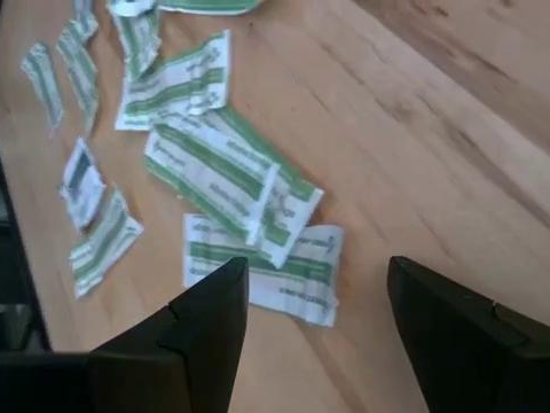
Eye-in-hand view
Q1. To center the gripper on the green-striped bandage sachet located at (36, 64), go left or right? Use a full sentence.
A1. The green-striped bandage sachet located at (36, 64) lies to the gripper's left.

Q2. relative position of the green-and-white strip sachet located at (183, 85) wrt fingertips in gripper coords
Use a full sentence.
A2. The displacement from the fingertips to the green-and-white strip sachet located at (183, 85) in the end-effector frame is 6.1 cm to the left, 4.8 cm up and 9.1 cm forward.

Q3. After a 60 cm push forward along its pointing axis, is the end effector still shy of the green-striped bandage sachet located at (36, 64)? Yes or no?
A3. No

